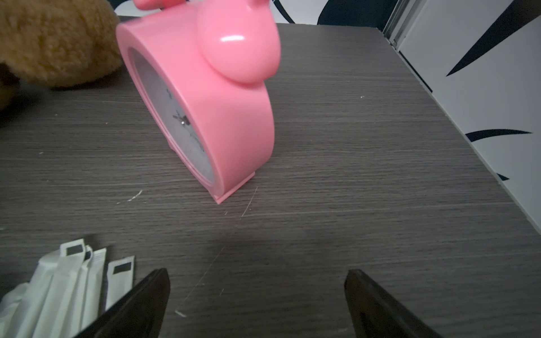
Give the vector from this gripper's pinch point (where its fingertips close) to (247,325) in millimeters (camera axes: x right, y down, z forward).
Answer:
(-10, 35, 16)

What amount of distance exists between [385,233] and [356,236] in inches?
0.93

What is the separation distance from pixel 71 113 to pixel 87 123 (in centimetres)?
2.5

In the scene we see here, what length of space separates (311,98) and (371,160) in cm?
9.8

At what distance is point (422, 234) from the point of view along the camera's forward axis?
0.477 ft

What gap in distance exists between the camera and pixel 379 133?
0.204 m

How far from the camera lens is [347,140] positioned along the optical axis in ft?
0.638

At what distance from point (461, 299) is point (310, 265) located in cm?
9.9

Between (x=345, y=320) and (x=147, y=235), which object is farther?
(x=147, y=235)

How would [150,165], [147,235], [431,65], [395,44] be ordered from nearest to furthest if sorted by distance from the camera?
[147,235]
[150,165]
[431,65]
[395,44]

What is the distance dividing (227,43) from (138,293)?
0.332 feet

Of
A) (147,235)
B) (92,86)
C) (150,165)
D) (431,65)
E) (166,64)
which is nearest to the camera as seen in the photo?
(166,64)

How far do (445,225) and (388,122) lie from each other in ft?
0.373

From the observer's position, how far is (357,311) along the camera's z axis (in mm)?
87

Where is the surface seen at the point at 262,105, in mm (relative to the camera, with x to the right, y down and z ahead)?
(0, -31, 97)

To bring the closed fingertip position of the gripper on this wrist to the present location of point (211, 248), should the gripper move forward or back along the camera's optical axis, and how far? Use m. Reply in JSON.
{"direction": "forward", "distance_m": 0.037}

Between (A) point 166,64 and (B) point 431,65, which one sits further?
(B) point 431,65

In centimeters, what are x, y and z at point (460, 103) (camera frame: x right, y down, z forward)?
(28.4, -8.8, 27.1)

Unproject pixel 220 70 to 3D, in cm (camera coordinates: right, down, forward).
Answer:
(-1.9, -4.1, 8.4)

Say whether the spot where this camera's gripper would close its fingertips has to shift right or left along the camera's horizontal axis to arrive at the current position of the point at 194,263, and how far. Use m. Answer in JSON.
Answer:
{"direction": "left", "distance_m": 0.046}

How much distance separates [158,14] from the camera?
3.57 inches

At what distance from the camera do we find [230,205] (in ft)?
0.487

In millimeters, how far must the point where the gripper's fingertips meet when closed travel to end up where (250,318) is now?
37

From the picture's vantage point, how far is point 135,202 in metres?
0.147

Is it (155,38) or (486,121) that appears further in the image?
(486,121)

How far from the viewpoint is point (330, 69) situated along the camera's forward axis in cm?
26.9

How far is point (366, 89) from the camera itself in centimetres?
24.9
